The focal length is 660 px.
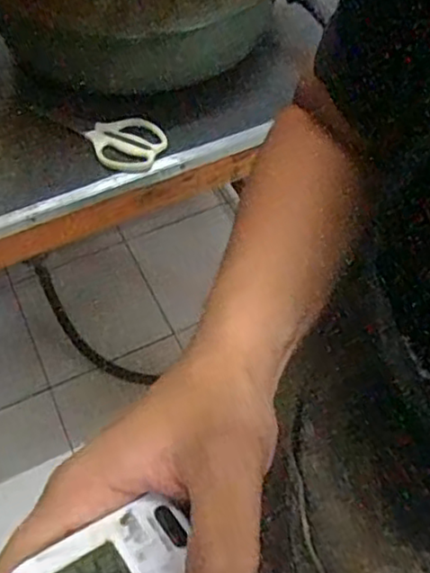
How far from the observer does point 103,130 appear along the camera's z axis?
2.517ft

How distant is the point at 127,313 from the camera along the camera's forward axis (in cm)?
150.1

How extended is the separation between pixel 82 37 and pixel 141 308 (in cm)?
90.5

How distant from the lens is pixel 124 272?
4.766 feet

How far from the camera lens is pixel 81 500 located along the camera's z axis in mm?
232

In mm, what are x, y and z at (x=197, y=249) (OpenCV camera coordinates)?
(-42, -90, 1493)

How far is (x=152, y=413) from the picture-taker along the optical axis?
0.251 m

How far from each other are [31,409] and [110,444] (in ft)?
4.207

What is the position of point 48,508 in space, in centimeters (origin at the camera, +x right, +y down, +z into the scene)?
(-5.7, 7.4, 23.3)

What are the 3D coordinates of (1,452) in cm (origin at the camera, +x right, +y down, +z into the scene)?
(-44.4, 33.4, 140.0)

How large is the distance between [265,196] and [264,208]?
0.010 meters

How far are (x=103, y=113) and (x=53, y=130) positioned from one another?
62 mm

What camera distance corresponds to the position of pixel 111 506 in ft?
0.775

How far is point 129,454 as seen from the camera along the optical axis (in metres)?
0.238

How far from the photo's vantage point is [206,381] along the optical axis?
0.856ft

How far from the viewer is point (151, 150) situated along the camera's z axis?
75.7 centimetres

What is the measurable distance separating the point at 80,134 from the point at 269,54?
29.0cm
